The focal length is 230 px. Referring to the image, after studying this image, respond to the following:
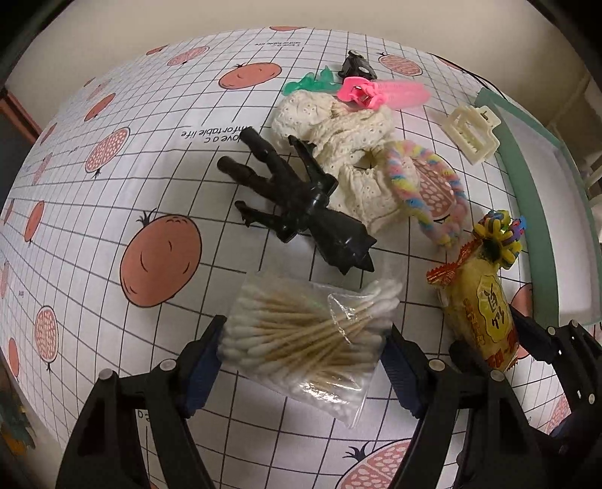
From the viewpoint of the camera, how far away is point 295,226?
115 mm

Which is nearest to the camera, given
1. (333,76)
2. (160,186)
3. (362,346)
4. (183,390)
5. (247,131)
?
(183,390)

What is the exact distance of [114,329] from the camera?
0.119 meters

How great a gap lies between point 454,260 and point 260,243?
0.127 meters

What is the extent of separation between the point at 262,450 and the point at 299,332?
0.086 meters

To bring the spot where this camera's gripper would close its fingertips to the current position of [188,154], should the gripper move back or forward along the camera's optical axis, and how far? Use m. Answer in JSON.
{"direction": "forward", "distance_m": 0.027}

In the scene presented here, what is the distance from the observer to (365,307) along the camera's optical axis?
9.4 cm

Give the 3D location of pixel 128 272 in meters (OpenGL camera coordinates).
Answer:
(-0.121, -0.010, -0.130)

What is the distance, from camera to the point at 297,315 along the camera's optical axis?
9.3cm

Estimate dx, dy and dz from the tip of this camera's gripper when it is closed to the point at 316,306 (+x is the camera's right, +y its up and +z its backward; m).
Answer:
(0.007, 0.015, 0.037)

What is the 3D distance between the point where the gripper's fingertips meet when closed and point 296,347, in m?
0.041

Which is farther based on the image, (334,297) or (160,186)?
(160,186)

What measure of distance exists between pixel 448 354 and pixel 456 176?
0.120m

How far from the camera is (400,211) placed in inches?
4.93

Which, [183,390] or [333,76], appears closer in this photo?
[183,390]

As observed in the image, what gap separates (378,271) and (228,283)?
3.43 inches

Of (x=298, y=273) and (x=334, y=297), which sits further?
(x=298, y=273)

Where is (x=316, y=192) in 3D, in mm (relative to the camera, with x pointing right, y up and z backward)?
(8, 33, -112)

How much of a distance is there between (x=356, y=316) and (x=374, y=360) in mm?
22

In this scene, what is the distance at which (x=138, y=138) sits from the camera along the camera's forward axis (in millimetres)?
169

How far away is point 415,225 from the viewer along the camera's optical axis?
0.138m

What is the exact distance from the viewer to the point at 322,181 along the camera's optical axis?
11.5cm

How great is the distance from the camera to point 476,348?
0.313 feet

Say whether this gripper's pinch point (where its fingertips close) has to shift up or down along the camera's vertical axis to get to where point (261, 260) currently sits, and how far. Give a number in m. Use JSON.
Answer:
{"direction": "up", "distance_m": 0.034}

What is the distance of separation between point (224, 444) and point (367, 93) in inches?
10.02

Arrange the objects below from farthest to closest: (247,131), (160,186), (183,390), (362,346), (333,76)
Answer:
(333,76), (160,186), (247,131), (362,346), (183,390)

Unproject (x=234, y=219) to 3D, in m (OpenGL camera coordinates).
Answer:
(-0.041, 0.025, -0.140)
